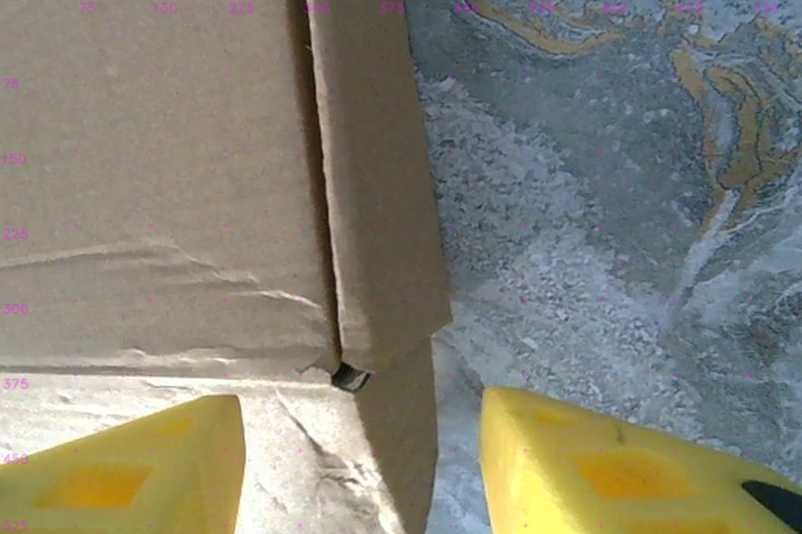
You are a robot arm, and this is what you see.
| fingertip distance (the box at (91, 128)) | 8 centimetres |
